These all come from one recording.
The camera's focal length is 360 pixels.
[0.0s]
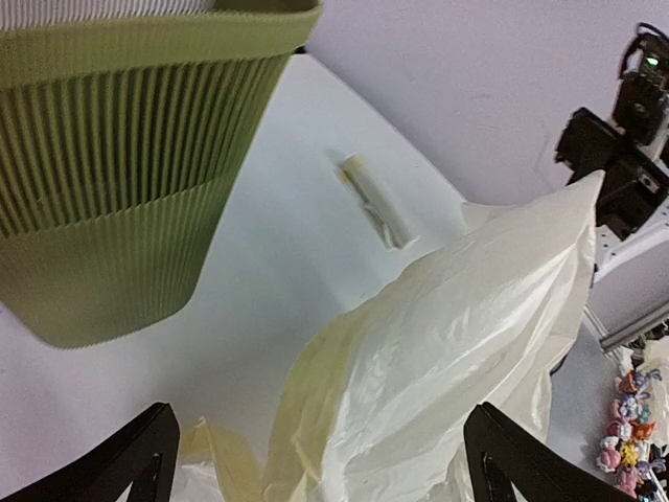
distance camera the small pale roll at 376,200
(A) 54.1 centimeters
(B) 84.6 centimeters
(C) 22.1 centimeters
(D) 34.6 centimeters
A
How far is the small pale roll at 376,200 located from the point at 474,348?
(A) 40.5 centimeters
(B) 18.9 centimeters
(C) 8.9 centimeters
A
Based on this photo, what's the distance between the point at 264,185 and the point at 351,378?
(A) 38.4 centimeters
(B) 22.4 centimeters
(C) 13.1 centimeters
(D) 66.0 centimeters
A
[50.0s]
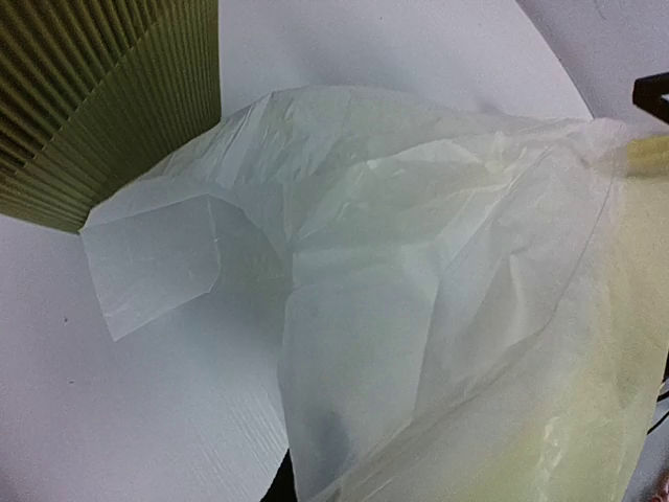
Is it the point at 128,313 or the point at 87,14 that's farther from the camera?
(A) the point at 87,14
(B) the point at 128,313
B
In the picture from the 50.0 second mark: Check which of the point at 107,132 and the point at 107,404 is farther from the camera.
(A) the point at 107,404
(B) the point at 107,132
A
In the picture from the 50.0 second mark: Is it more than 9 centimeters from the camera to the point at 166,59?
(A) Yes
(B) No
A
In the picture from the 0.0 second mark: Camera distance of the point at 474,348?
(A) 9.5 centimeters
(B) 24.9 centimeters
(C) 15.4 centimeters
C
